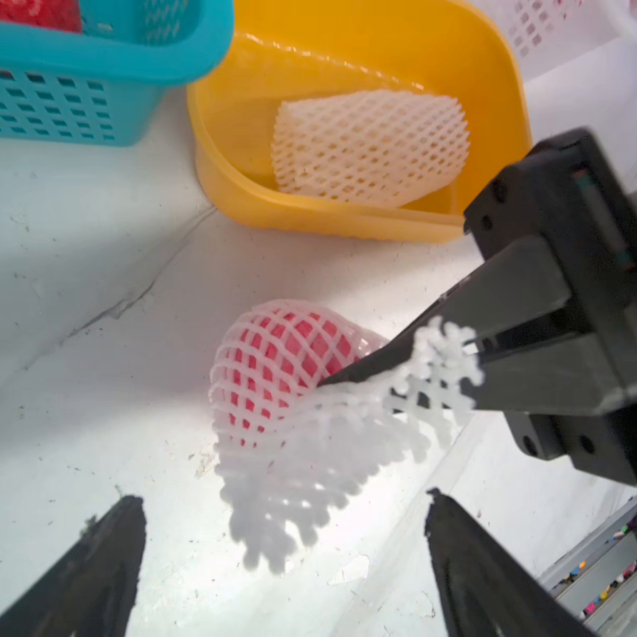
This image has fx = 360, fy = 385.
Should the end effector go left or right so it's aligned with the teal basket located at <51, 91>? left
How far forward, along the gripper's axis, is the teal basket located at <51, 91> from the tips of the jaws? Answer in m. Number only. 0.11
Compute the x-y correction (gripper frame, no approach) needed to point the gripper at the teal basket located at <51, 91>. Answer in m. 0.10 to the left, 0.10 up
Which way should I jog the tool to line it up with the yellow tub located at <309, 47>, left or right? right
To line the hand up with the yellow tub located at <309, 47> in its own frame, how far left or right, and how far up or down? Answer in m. 0.01 to the right, 0.13 up
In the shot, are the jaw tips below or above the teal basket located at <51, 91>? Below.
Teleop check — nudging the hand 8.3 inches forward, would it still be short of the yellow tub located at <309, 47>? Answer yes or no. Yes.
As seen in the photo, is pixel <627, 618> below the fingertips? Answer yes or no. Yes.
